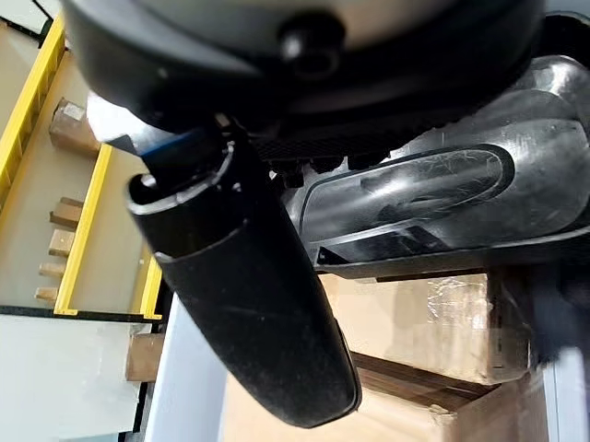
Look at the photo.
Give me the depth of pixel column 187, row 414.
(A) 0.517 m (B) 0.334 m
(B)

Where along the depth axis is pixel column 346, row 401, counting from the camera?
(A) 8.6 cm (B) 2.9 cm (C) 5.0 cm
(A)

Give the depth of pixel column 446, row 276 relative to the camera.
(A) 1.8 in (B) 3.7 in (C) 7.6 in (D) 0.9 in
(C)

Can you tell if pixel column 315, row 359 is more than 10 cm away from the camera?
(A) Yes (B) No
(B)

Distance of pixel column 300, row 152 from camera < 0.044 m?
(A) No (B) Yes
(A)

